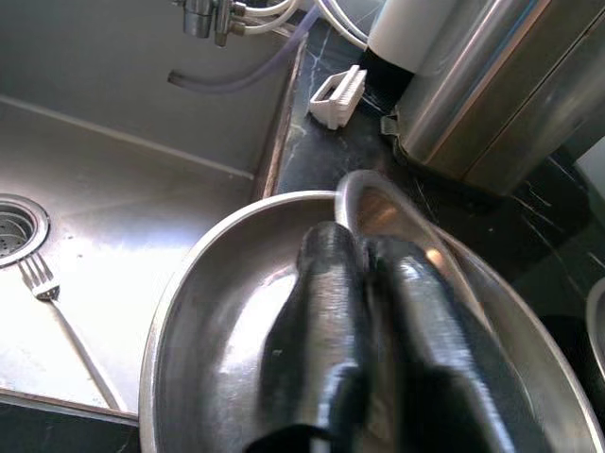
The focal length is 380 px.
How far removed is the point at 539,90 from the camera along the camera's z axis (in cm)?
25.5

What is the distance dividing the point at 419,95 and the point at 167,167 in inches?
14.53

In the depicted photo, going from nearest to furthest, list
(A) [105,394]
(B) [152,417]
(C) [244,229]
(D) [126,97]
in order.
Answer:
(B) [152,417]
(C) [244,229]
(A) [105,394]
(D) [126,97]

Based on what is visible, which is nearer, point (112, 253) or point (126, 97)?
point (112, 253)

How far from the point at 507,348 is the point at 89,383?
343 mm

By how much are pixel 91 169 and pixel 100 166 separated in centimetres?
1.2

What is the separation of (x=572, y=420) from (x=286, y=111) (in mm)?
270

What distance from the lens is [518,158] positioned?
293 mm

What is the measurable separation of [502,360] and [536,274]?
258mm

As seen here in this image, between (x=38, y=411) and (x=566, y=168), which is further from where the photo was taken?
(x=566, y=168)

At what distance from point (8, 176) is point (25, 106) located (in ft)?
0.412

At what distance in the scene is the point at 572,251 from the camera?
0.318 m

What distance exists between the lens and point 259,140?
1.726 ft

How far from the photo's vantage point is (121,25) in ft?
1.438

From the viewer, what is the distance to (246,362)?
13.9 centimetres

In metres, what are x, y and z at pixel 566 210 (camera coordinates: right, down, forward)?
(0.251, -0.009, 0.360)

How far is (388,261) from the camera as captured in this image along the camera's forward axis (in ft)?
0.264

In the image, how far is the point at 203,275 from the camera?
0.143 metres

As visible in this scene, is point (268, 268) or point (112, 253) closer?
point (268, 268)

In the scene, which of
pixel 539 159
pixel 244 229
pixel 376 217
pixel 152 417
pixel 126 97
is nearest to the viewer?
pixel 152 417

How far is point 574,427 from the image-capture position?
6.55 inches

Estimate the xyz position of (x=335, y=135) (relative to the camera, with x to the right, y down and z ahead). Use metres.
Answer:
(0.027, -0.069, 0.312)

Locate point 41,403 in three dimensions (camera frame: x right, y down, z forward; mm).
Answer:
(-83, 59, 121)
